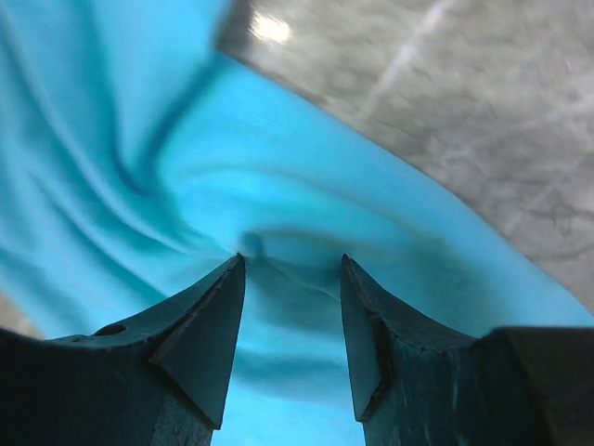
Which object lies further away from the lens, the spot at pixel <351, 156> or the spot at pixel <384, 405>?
Probably the spot at pixel <351, 156>.
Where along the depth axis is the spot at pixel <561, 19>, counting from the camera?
Approximately 121 mm.
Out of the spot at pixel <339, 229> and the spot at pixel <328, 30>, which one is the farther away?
That would be the spot at pixel <339, 229>.
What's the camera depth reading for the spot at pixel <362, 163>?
Roughly 139 mm.
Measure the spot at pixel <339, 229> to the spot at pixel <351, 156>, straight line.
30 mm
